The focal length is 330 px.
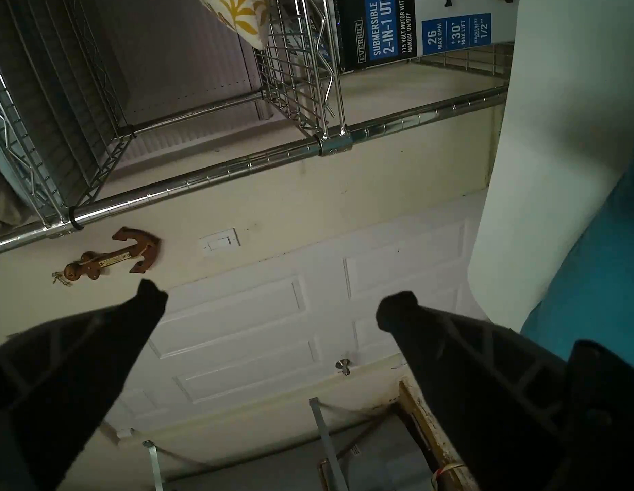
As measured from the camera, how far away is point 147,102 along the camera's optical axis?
2.545 ft

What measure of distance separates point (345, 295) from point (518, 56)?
3.659 ft

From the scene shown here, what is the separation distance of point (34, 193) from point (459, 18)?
22.94 inches

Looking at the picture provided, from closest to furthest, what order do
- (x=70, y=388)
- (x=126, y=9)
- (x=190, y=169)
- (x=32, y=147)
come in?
(x=70, y=388), (x=32, y=147), (x=126, y=9), (x=190, y=169)

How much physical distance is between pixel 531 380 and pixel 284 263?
111.1cm

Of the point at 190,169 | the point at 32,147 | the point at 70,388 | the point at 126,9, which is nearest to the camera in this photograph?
the point at 70,388

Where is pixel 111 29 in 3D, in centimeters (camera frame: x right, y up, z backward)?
(-48.6, 52.1, -65.1)

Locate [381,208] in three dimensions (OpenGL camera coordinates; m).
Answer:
(0.224, 0.122, -1.139)

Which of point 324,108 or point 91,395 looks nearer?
point 91,395

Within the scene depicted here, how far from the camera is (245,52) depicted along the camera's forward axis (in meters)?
0.785

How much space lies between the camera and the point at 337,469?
147.3cm

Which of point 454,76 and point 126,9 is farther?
point 454,76

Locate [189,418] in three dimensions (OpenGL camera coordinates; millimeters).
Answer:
(-595, -841, -1514)

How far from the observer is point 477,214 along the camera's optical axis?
1.332 metres

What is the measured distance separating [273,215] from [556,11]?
2.792ft

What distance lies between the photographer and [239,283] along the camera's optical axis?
1.157 metres

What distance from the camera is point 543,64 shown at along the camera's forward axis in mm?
292

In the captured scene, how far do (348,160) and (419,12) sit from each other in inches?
23.77

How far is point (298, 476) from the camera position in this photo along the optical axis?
1.545 metres

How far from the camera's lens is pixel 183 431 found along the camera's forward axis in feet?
4.978

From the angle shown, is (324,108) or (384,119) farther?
(384,119)

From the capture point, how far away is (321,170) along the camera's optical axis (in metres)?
0.979

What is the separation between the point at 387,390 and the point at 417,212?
1055 millimetres
